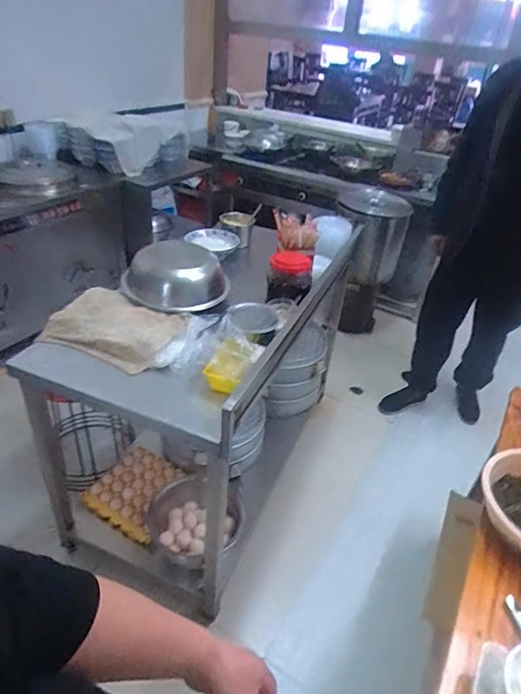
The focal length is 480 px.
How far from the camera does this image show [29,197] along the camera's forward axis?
2.14m

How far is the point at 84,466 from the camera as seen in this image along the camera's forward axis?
7.072 feet

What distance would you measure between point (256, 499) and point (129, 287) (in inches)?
34.19

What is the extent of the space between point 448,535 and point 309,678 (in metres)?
0.60

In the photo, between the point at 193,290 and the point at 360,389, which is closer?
the point at 193,290

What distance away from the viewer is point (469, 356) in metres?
2.31

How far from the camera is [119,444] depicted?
209.3cm

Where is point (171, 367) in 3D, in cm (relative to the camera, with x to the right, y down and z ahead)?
(-21.6, 5.0, 116.1)

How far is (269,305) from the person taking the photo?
4.147ft

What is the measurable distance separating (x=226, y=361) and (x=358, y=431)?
137.3 centimetres

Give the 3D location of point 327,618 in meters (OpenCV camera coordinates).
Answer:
(0.217, 0.878, 1.544)

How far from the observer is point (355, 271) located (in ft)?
9.34

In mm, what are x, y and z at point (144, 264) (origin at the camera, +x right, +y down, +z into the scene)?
(-343, -244, 1409)

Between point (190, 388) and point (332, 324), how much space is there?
1.07 meters

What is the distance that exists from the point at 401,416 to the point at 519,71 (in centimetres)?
149.2

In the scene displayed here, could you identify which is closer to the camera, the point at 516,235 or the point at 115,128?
the point at 516,235

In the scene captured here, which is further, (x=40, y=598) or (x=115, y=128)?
(x=115, y=128)

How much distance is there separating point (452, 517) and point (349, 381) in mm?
1134

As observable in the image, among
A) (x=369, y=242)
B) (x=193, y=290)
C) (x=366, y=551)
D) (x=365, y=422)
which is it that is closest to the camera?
(x=193, y=290)

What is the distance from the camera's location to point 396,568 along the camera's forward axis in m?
1.63

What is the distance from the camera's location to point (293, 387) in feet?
6.55

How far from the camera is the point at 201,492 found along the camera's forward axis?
1.49 meters

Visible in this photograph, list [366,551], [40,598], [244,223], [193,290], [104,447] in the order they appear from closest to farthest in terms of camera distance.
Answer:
1. [40,598]
2. [193,290]
3. [366,551]
4. [244,223]
5. [104,447]
